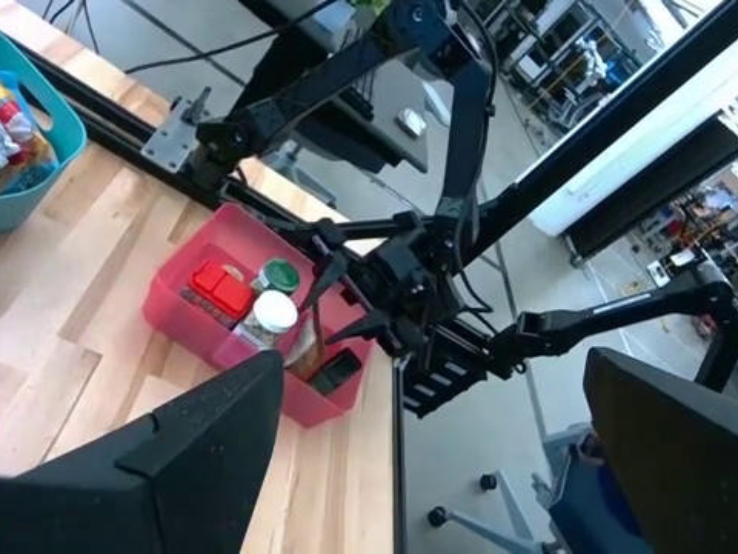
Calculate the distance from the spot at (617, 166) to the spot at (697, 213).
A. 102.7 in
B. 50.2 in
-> B
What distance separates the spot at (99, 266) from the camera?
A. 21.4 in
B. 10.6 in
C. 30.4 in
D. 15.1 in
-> A
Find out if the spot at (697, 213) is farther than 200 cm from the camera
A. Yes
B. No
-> A
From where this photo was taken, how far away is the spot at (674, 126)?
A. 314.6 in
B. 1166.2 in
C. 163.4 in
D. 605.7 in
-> C
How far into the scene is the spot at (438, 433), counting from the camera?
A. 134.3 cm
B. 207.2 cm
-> B
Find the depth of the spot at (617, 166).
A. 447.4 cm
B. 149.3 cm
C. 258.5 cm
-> A
